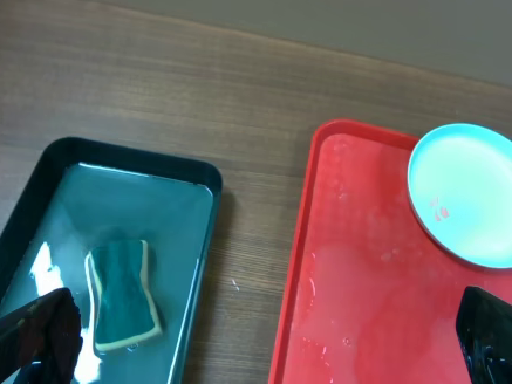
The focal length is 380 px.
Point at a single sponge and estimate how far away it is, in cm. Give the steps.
Pixel: (122, 296)
Edges: (112, 241), (129, 346)
Apparent size = √((129 - 112)² + (346 - 241)²) = 106 px
True size ≈ 9.4 cm
Distance from the camera = focal length · true size / apparent size = 380 · 9.4 / 106 = 33.7 cm
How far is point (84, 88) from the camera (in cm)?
47.9
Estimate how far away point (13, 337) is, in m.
0.072
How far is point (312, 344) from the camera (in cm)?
36.5
